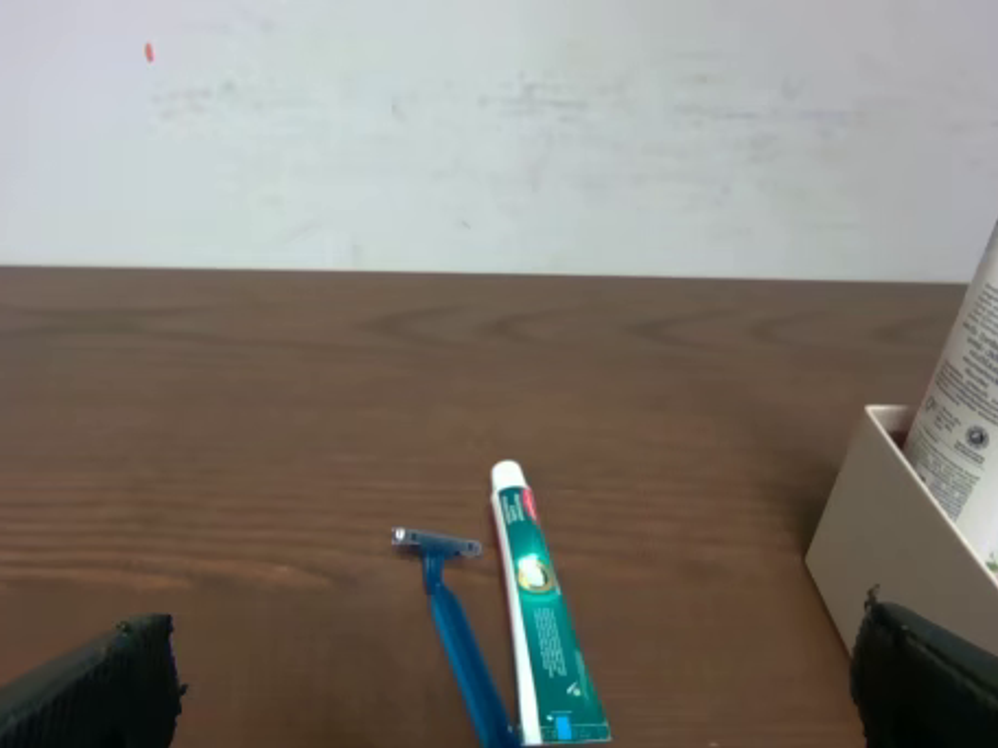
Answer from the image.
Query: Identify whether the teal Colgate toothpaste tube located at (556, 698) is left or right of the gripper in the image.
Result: right
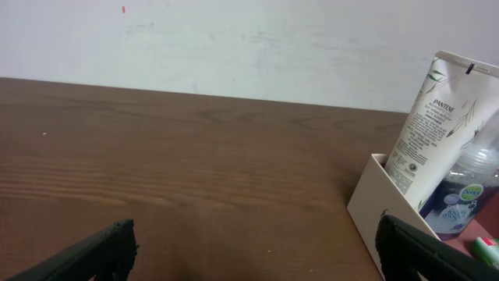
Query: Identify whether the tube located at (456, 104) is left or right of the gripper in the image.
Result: right
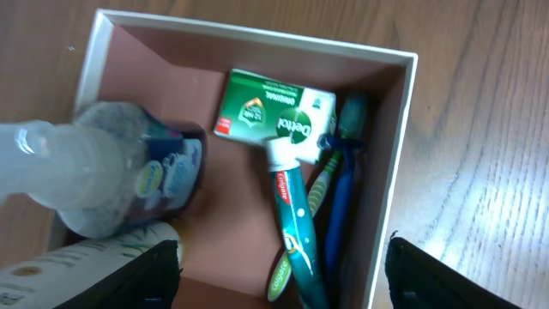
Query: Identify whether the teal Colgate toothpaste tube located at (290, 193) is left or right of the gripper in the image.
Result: right
